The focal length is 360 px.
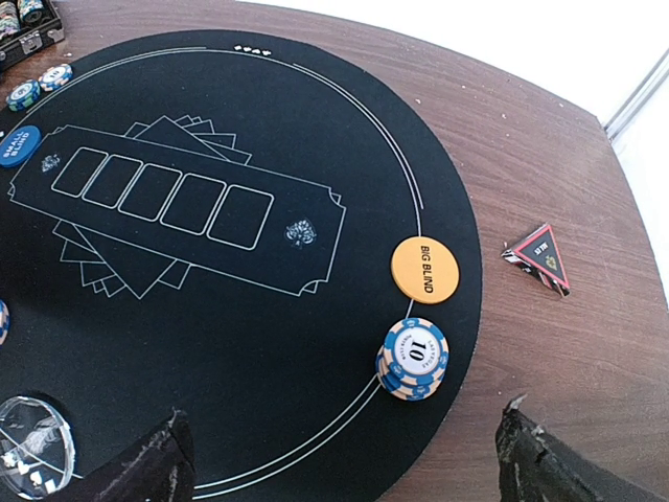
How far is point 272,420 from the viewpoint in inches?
6.76

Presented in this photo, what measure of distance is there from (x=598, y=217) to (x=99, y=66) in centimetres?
56.1

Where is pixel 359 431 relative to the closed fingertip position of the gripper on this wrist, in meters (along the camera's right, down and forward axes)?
(0.009, 0.046, 0.085)

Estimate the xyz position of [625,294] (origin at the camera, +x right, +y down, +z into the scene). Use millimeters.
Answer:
(284, 46, 271)

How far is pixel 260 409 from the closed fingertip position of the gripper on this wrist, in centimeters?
9.8

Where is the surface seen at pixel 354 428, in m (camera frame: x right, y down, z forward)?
(0.008, 0.098, 0.177)

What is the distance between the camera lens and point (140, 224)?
0.21 meters

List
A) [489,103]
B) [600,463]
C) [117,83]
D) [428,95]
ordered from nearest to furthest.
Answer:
[600,463] < [117,83] < [428,95] < [489,103]

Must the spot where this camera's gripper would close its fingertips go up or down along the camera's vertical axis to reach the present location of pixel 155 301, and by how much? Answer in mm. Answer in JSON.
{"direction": "up", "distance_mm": 23}

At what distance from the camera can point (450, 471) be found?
6.86 inches

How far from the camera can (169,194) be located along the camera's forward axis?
22.7cm

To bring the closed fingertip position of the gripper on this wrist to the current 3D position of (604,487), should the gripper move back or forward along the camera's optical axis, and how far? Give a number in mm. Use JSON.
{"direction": "back", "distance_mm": 46}

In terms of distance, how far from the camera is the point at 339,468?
165 mm

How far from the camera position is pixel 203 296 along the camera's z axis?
19.8cm

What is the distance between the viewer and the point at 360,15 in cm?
40.6

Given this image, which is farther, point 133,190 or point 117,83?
point 117,83

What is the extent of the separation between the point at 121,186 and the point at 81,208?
3.5 centimetres

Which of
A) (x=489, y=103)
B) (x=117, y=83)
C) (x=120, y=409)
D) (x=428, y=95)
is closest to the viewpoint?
(x=120, y=409)

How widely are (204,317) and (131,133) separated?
172mm

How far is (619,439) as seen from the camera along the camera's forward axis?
19.6cm

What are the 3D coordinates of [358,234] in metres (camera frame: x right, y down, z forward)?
(0.013, -0.009, 0.239)

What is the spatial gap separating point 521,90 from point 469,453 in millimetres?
443

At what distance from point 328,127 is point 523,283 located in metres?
0.20

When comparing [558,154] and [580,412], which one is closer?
[580,412]

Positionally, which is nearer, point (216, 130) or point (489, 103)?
point (216, 130)

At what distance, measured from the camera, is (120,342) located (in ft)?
0.57

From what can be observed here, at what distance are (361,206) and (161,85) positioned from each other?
222mm
